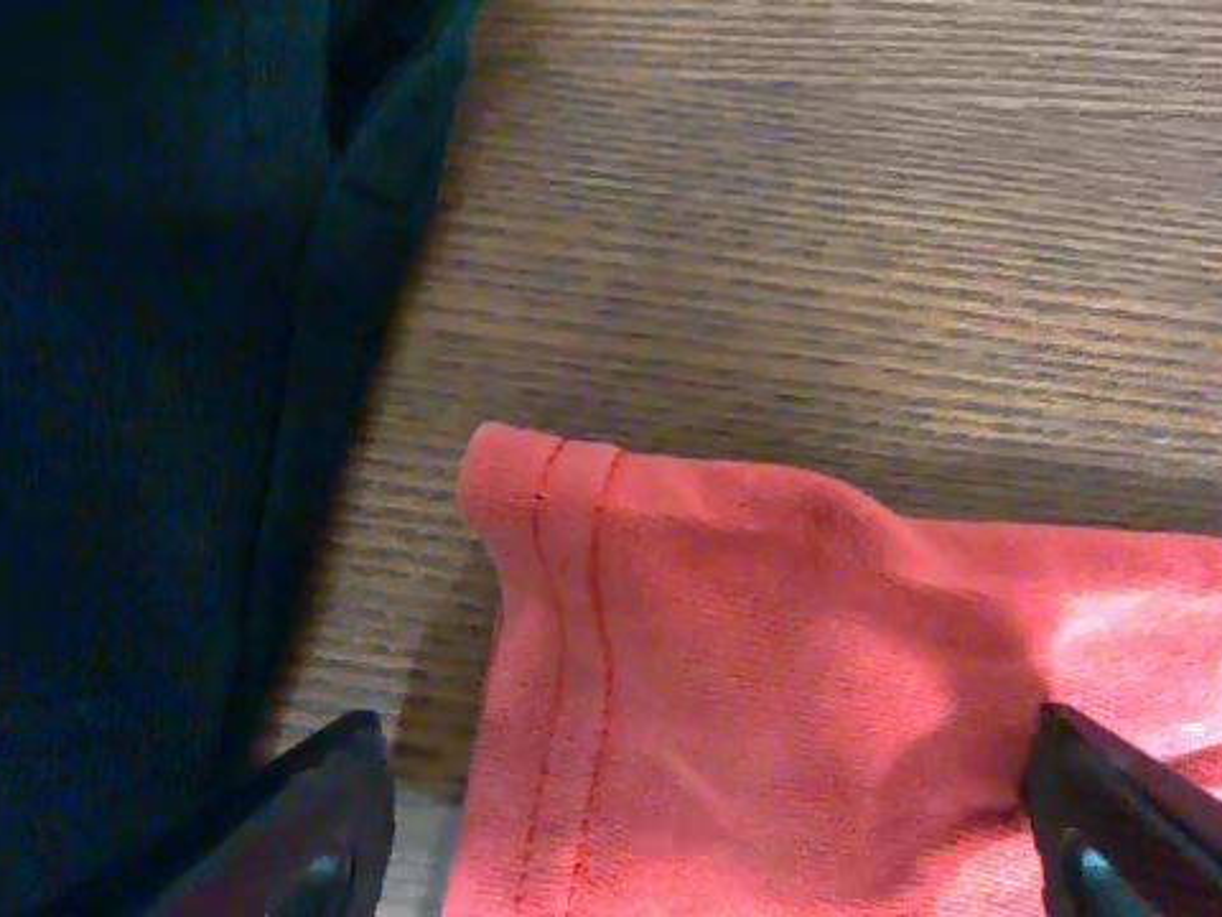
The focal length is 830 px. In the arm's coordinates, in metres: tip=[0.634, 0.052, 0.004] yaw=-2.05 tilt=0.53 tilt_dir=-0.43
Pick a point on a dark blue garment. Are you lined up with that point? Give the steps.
Dark blue garment: pixel (171, 154)
Where the gripper would land: (706, 752)
Offset right in the image ≈ -0.064 m
Offset up in the image ≈ 0.069 m
Image right, in the arm's axes = (cos(yaw), sin(yaw)) = (cos(-2.05), sin(-2.05)) = (-0.461, -0.887)
Image up, in the arm's axes = (-sin(yaw), cos(yaw)) = (0.887, -0.461)
Move = offset right × image right + offset up × image up = -0.064 × (-0.461, -0.887) + 0.069 × (0.887, -0.461) = (0.091, 0.025) m
Goal = tip + move = (0.634, 0.052) + (0.091, 0.025) = (0.725, 0.077) m
Length of the move = √(0.091² + 0.025²) = 0.094 m
Lined up (within 0.02 m)? 0.094 ≥ 0.02, so no
